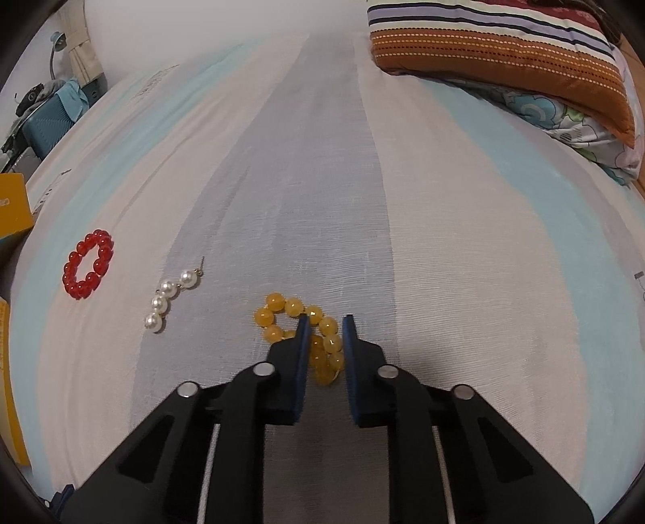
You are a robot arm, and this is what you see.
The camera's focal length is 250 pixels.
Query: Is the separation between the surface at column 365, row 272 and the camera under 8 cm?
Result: nope
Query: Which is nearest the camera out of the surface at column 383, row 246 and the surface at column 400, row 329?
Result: surface at column 400, row 329
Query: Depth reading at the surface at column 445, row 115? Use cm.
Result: 29.0
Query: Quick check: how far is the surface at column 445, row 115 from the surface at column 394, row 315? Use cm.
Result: 32.4
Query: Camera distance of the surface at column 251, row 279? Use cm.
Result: 13.8
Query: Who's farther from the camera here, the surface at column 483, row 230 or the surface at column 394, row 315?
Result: surface at column 483, row 230
